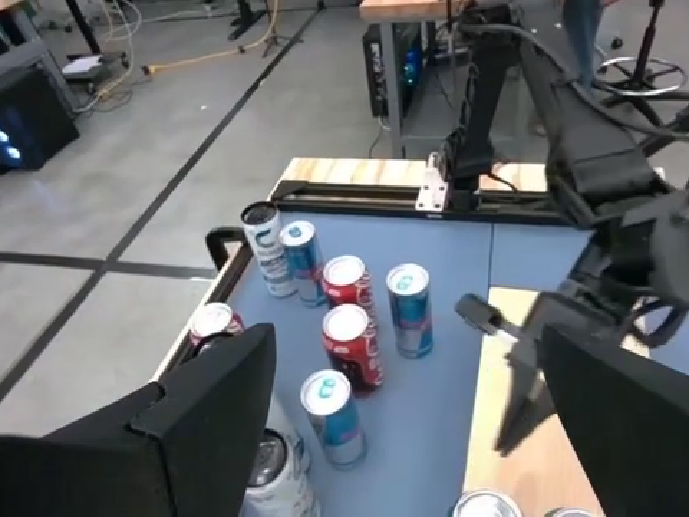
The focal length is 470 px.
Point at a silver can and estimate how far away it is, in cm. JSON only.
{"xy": [261, 220], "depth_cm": 68.5}
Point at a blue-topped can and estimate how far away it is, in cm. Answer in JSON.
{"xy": [299, 231], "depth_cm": 68.1}
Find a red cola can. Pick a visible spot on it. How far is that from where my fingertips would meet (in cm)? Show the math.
Where the fingertips would meet: at (408, 341), depth: about 11.0 cm
Red cola can: at (350, 336), depth: about 54.4 cm
Ahead = object depth - fingertip depth = 54.4 - 11.0 = 43.4 cm
Right of the fingertips: about -2.7 cm
Down from the fingertips: about 7.0 cm
Total distance = sqrt(ahead^2 + right^2 + down^2) = sqrt(43.4^2 + (-2.7)^2 + 7.0^2) = 44.0 cm
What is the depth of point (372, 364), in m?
0.586
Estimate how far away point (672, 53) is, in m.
2.759
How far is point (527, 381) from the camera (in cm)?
36.7
